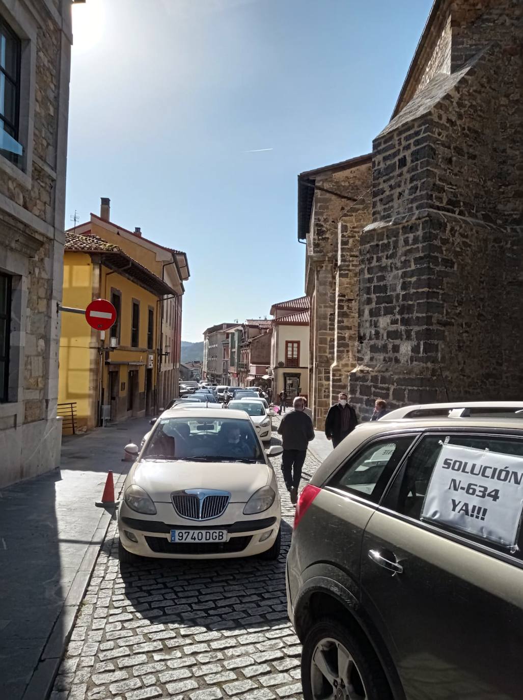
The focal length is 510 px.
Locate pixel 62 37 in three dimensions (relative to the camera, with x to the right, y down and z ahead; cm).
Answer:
(-358, -562, 917)

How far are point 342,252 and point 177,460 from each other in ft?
40.0

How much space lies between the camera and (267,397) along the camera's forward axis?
4388cm

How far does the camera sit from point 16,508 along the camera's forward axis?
21.5 ft

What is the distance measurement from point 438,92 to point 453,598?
8.87m

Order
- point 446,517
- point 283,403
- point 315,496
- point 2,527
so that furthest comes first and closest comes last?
point 283,403
point 2,527
point 315,496
point 446,517

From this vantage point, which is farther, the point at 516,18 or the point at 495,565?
the point at 516,18

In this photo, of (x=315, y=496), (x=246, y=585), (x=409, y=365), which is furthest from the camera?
(x=409, y=365)

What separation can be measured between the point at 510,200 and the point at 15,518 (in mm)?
9018

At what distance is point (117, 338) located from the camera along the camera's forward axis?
20.0 metres

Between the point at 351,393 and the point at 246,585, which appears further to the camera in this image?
the point at 351,393

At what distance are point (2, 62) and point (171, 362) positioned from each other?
97.8 feet

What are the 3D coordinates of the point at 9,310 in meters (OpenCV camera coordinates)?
(-3.85, -0.60, 7.80)

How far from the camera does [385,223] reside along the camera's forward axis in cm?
852

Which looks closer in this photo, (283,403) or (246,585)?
(246,585)

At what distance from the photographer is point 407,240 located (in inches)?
320

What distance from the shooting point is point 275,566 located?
4922 mm

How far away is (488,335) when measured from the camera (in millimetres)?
8492

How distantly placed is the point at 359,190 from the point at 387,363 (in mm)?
12268

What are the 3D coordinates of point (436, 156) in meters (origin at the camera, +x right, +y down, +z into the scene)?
(2.78, -3.07, 8.08)

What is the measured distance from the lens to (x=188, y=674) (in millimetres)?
3061

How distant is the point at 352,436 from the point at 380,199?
276 inches

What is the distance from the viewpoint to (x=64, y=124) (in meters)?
9.27
